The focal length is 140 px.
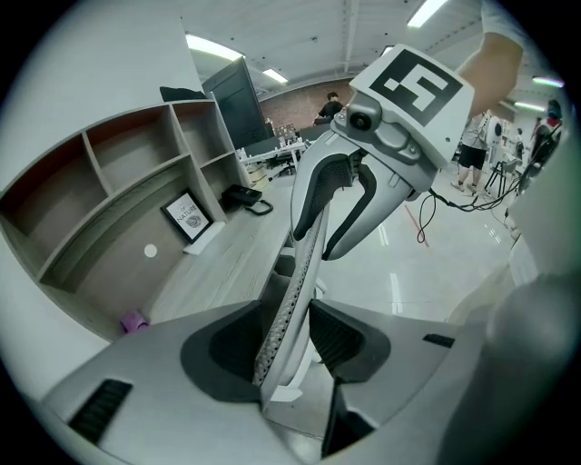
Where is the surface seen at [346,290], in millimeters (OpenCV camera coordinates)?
(424, 427, 922)

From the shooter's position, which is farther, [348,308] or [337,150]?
[337,150]

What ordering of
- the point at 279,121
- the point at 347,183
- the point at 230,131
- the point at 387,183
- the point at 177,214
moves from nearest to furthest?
the point at 387,183, the point at 347,183, the point at 177,214, the point at 230,131, the point at 279,121

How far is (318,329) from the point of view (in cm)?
8.7

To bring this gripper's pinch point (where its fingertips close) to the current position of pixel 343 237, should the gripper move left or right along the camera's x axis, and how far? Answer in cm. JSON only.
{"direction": "right", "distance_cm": 3.8}

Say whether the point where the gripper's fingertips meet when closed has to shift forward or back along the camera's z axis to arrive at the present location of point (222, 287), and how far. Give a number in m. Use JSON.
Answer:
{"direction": "forward", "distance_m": 0.228}

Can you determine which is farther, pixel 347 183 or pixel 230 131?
pixel 230 131

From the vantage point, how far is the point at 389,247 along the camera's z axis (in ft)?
3.476

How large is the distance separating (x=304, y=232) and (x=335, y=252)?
34 mm

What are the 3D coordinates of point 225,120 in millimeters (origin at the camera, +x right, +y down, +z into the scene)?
(-525, -933, 890)

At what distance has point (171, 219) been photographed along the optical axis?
0.454 metres

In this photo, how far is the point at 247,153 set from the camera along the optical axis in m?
2.674

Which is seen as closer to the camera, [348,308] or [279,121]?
[348,308]

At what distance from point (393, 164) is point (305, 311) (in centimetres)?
13.9

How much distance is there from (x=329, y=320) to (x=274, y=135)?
2957mm

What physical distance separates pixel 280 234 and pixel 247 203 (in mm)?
328

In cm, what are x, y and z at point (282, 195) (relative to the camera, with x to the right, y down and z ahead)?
(-3.1, -18.8, 68.5)

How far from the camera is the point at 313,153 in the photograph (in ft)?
0.382

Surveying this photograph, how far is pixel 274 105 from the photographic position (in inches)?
158.61

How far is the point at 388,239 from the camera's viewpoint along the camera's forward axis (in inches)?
44.52

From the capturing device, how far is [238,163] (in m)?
0.679

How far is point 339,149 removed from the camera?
0.107m

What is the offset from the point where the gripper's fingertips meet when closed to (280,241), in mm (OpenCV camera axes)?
(-32, -26, 317)

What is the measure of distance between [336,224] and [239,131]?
135.1 centimetres

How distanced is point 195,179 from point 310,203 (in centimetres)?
57.8

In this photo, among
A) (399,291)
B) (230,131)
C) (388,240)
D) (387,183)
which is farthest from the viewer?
(388,240)

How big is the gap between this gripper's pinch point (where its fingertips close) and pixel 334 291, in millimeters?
979
